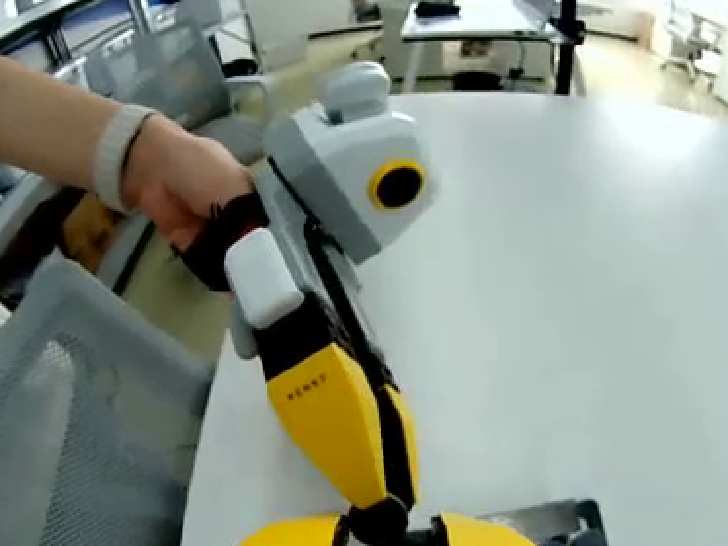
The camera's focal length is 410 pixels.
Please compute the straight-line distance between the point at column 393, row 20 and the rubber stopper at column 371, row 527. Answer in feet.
8.6

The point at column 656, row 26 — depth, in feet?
9.8

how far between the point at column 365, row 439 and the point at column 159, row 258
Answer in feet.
5.6

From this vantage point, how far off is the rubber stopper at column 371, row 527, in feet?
0.4

